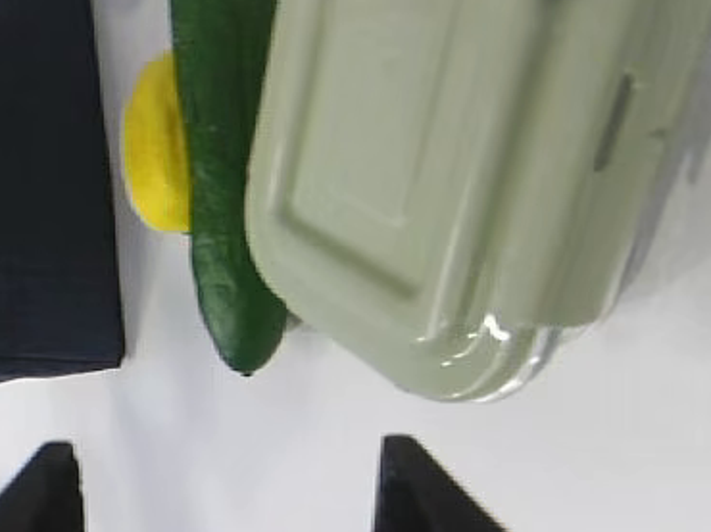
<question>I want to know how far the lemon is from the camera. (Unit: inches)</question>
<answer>13.6 inches</answer>
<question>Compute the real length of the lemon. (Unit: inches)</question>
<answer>2.4 inches</answer>
